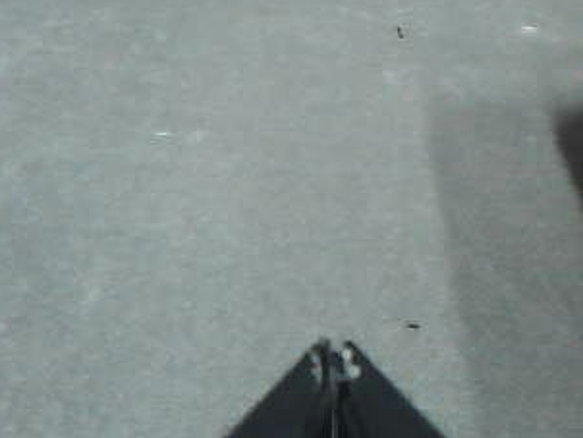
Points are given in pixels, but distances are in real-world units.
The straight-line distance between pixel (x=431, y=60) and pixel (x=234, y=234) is 18.3 cm.
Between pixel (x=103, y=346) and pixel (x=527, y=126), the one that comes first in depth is pixel (x=103, y=346).
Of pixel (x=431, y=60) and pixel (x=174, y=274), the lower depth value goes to pixel (x=174, y=274).
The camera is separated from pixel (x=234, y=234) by 34.6 cm.
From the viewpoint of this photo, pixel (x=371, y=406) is 10.8 cm away.
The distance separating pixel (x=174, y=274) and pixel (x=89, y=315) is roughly 3.4 cm.
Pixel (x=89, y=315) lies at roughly 30.8 cm from the camera.
